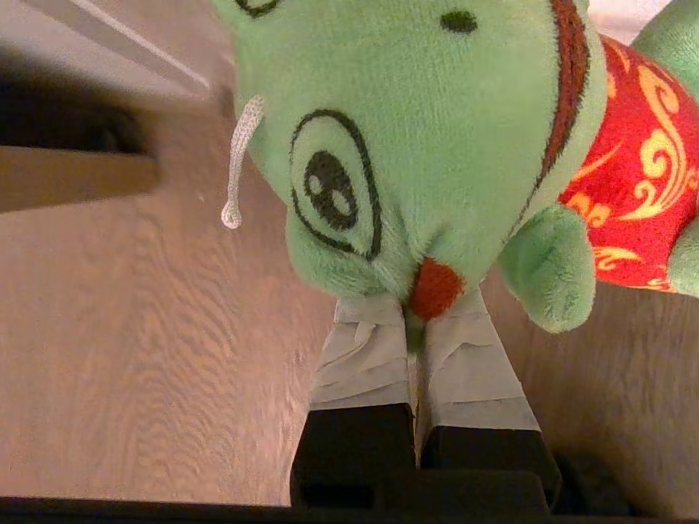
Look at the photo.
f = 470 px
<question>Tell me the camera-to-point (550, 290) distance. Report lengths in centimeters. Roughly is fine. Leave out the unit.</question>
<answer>11</answer>
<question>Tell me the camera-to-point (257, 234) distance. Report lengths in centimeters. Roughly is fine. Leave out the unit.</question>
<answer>59</answer>
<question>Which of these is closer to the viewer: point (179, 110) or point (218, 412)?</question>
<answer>point (179, 110)</answer>
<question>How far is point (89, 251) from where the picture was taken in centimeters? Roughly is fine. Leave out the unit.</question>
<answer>59</answer>
